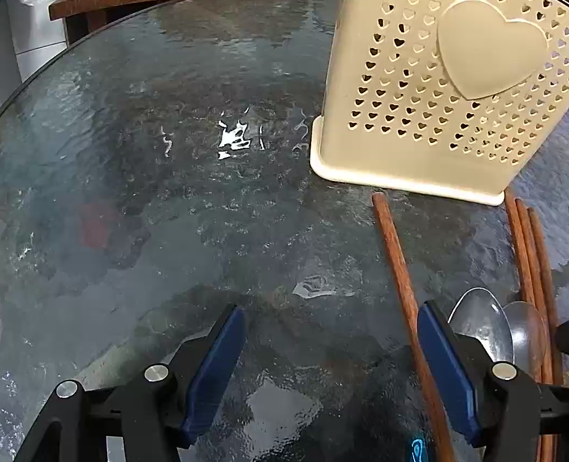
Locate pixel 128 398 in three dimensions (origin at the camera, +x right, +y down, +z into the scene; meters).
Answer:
(-0.037, 0.038, 0.064)

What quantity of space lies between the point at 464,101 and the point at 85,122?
254 mm

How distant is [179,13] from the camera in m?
0.36

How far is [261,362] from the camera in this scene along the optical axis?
0.428ft

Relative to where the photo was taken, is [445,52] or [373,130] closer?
[445,52]

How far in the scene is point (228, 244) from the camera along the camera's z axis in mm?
163

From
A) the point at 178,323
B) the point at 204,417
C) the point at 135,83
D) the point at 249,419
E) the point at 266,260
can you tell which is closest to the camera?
the point at 204,417

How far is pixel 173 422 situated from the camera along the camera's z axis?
61 millimetres

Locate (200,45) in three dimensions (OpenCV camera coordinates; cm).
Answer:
(-9.1, -18.4, 29.4)

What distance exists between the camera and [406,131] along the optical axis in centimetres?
16.0

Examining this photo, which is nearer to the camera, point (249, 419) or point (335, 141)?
point (249, 419)

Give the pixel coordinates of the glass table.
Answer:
[117,181]

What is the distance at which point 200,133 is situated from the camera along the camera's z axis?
0.21 m

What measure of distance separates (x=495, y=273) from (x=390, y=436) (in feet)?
0.36

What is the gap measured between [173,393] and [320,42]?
14.05 inches

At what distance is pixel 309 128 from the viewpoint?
222 millimetres

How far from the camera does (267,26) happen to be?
0.34m
